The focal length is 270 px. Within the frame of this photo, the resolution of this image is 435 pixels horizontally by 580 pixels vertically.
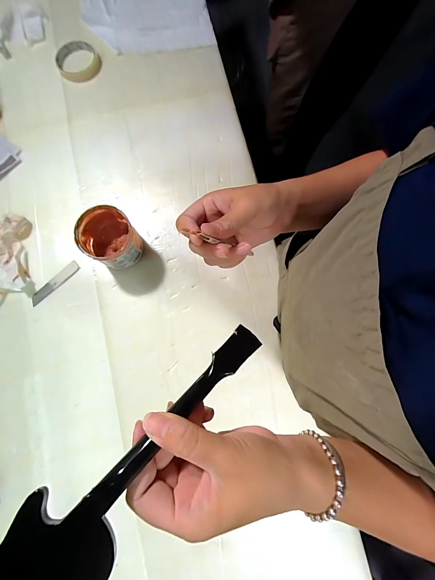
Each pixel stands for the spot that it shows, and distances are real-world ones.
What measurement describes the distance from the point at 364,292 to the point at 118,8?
79.2cm

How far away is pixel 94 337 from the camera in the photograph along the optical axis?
1.532ft

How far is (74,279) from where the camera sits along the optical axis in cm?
48.7

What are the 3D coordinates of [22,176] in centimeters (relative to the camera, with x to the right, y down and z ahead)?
(-37.4, -21.7, 52.2)

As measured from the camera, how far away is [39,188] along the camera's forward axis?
521 millimetres

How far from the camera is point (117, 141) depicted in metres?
0.534

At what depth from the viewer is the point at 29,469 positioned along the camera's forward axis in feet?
1.433

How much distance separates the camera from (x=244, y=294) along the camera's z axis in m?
0.486

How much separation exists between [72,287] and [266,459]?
440 millimetres

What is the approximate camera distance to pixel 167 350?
469 millimetres

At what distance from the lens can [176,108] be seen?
562 millimetres

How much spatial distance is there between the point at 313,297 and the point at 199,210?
13.2cm

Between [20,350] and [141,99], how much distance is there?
522mm

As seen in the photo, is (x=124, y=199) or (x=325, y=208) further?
(x=124, y=199)

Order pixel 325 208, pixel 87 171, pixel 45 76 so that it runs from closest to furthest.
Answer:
pixel 325 208 → pixel 87 171 → pixel 45 76

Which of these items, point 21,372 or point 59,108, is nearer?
point 21,372

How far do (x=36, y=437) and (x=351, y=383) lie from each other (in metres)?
0.498

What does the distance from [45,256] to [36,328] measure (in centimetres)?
13.1

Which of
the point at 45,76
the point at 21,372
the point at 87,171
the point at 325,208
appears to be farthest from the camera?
the point at 45,76

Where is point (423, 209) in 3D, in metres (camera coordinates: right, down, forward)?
(0.126, -0.049, 0.166)

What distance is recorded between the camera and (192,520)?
156 millimetres

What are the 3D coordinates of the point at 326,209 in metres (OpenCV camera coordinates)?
(0.122, -0.090, 0.305)

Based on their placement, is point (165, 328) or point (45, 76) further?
point (45, 76)
